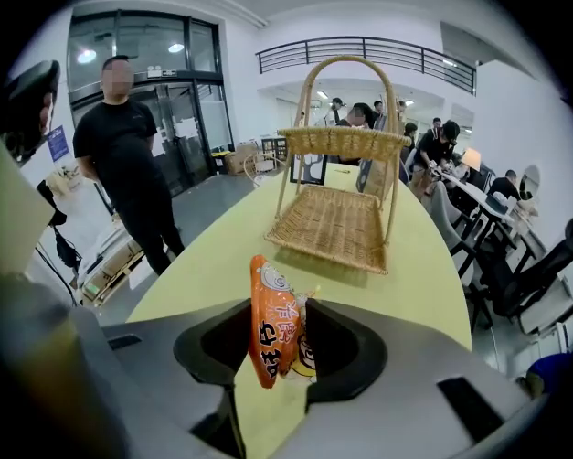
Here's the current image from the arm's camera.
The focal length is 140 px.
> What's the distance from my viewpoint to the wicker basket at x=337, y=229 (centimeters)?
30.2cm.
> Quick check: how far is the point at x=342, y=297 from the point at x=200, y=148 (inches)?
157.4in.
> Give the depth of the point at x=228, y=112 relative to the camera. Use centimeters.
302.7cm.
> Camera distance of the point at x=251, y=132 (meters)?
3.707m.
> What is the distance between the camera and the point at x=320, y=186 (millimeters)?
391mm.
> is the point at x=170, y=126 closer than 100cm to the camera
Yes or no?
No.
